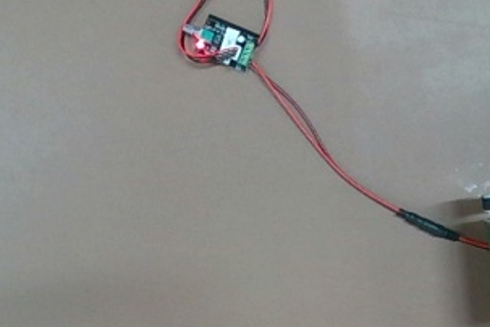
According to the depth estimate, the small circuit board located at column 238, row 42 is 0.547 metres from the camera.
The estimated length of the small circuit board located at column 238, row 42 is 0.049 metres.
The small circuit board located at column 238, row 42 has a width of 0.035 metres.
